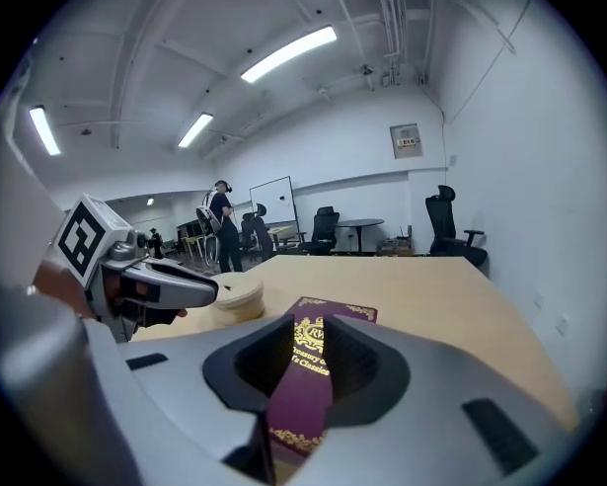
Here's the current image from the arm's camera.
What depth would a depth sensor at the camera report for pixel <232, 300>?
0.320 m
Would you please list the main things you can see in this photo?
Grippers, a maroon book, a wooden table, a round container, office chairs, a round table, a whiteboard, a person and ceiling lights.
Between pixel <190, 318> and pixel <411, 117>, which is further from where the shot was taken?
pixel <411, 117>
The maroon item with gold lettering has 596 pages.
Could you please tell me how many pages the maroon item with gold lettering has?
596 pages
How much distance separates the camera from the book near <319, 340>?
0.187 m
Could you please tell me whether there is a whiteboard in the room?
Yes, there is.
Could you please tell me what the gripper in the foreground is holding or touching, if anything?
The gripper's jaws are around a dark maroon item with gold lettering that looks like a book.
